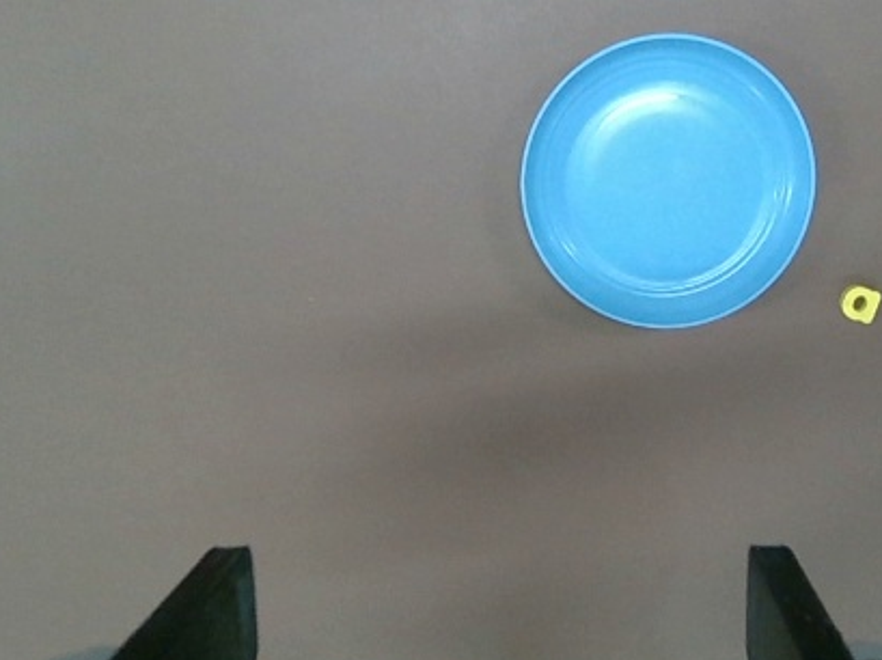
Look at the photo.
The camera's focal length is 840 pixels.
Teleop check — nudging the hand 80 centimetres forward, would it still be short of the blue plate at (669,182)?
Answer: no
Need the left-right offset of the blue plate at (669,182) wrt the fingertips. Give it in centimeters.
Answer: right 8.7 centimetres
To aim the TCP right at the blue plate at (669,182), is that up or down in the image?
Answer: up
